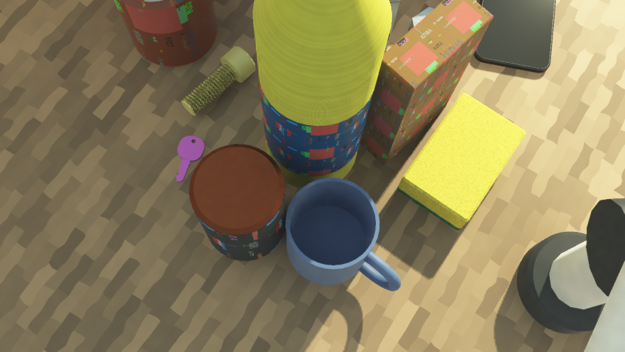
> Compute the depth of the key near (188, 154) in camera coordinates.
621 mm.
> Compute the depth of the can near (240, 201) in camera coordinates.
497 mm.
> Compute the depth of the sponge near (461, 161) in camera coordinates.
593 mm.
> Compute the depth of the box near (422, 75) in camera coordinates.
472 mm.
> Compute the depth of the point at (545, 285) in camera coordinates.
559 mm.
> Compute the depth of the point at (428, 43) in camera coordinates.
481 mm.
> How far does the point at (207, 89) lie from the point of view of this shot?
621 mm.
